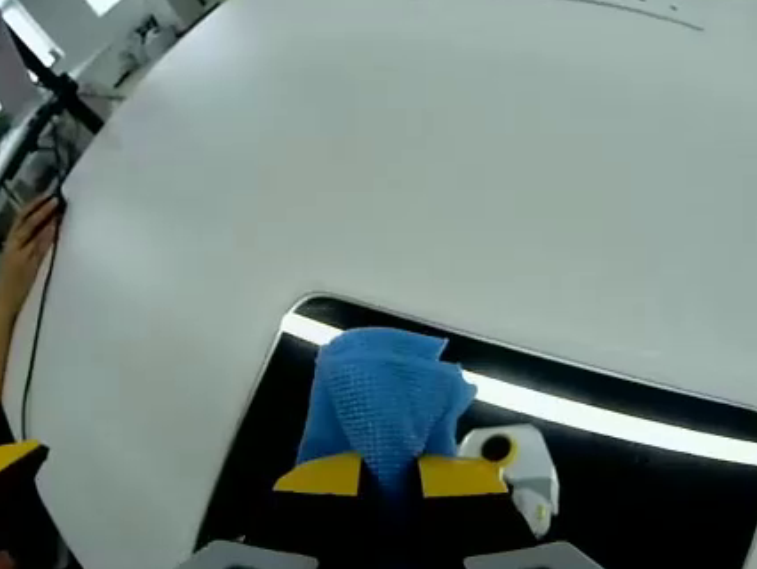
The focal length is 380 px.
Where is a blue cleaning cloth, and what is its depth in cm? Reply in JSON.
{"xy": [388, 402], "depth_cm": 10.4}
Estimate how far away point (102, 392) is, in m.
0.199
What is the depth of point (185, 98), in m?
0.341
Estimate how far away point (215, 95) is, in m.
0.313
